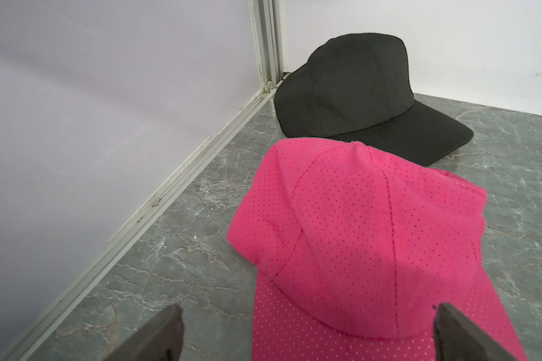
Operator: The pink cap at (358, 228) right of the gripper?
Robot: yes
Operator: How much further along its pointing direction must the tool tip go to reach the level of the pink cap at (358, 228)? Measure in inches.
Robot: approximately 3.1 in
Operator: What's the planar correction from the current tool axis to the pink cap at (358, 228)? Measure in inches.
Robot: right by 1.5 in, down by 0.9 in
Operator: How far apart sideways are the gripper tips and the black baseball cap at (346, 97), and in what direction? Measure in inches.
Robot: right by 2.0 in
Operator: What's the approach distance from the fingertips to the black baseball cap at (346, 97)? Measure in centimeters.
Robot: approximately 24.0 cm
